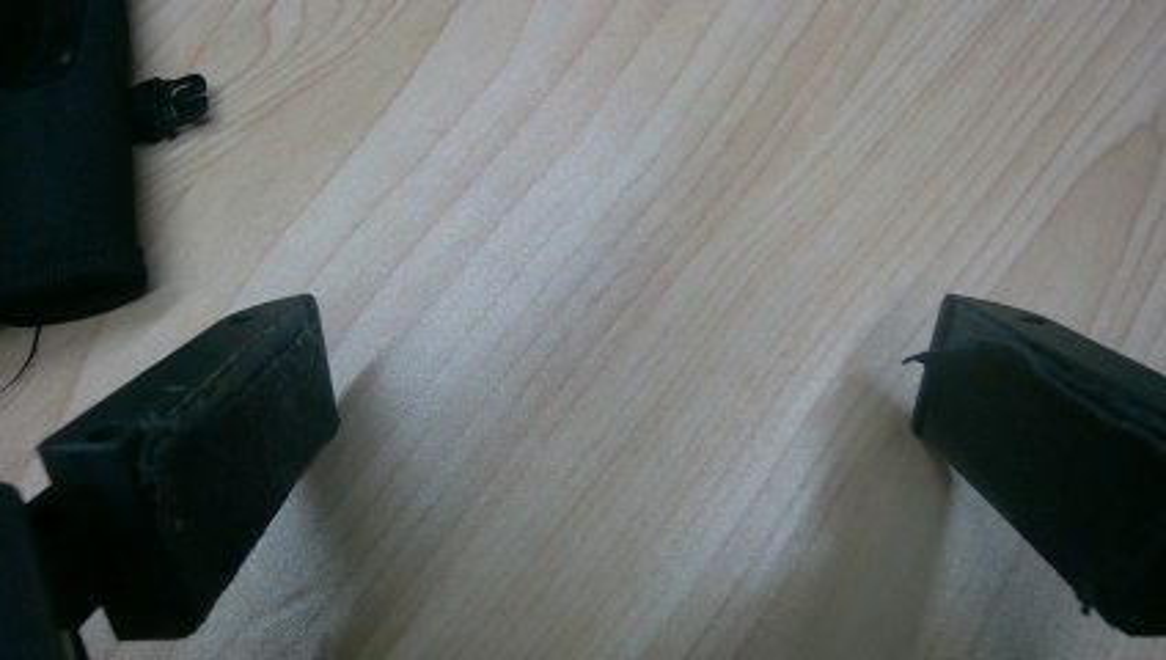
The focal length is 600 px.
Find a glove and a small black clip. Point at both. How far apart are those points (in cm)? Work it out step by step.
Glove: pixel (61, 166), depth ≈ 10.1 cm
Small black clip: pixel (169, 105), depth ≈ 11.5 cm
Gap in the image plane ≈ 1.8 cm
Depth gap = 11.5 − 10.1 = 1.4 cm
Total distance = √(gap in the image plane² + depth gap²) = √(1.8² + 1.4²) = 2.3 cm
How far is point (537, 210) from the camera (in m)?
0.110
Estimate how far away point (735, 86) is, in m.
0.122
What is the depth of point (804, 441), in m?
0.094
